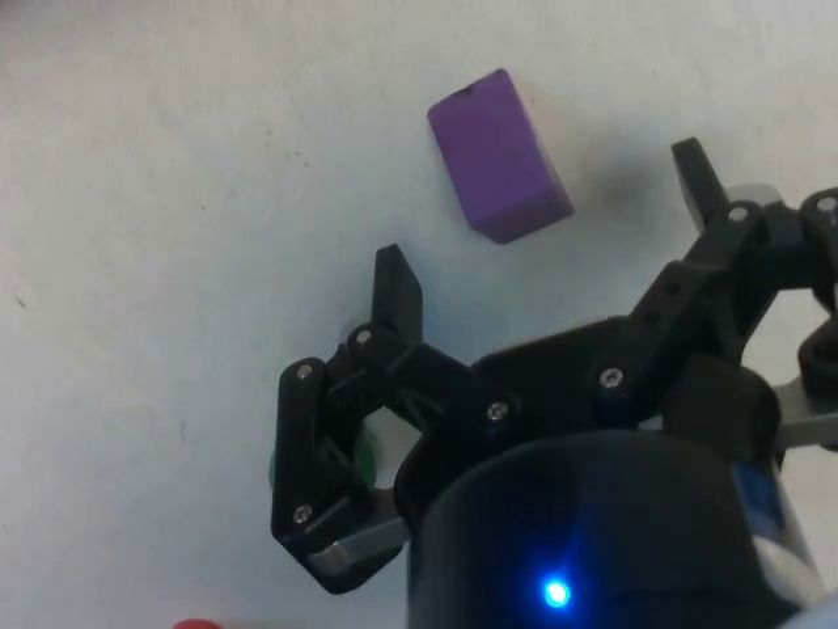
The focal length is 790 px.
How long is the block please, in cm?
5.4
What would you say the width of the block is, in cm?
2.9
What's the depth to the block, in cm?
24.5
